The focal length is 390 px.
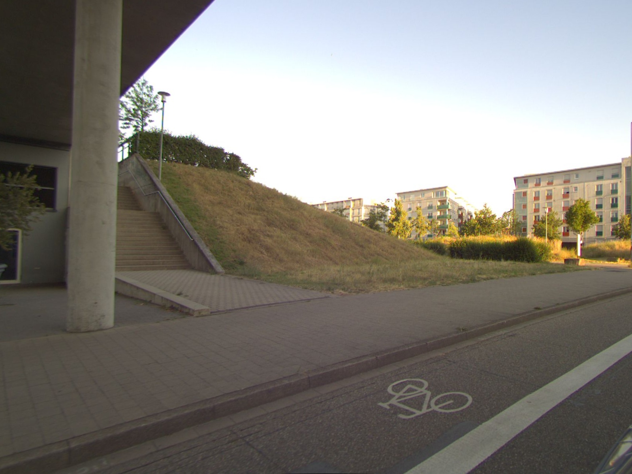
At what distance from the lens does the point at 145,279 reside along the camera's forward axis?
11356 millimetres

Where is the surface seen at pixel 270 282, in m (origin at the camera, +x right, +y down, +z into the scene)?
(-1.26, 1.22, 11.00)

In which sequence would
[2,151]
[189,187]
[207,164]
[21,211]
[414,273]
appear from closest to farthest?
[21,211] → [414,273] → [2,151] → [189,187] → [207,164]

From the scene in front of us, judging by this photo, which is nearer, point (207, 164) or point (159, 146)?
point (159, 146)

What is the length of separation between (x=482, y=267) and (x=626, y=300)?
6.87 metres

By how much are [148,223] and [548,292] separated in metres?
14.8

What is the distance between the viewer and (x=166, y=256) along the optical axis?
1480 centimetres

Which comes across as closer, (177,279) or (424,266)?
(177,279)

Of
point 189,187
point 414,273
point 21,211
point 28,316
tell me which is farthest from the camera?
point 189,187

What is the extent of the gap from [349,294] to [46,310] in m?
6.06

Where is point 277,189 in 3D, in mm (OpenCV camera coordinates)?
(-2518, -3005, 25541)

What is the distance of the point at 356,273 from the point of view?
1339 centimetres

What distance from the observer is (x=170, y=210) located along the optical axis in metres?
16.9

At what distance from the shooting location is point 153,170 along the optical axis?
2027 centimetres

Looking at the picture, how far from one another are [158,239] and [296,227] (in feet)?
23.6

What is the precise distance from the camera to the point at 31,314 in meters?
7.15

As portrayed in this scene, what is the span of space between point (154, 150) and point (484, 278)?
59.3 feet

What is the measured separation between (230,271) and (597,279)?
504 inches

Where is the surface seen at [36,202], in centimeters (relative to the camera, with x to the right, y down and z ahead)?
(-591, -69, 847)

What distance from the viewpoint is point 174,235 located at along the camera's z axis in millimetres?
16383

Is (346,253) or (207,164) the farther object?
(207,164)

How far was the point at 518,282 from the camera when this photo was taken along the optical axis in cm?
1204

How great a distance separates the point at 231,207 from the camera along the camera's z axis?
1965cm
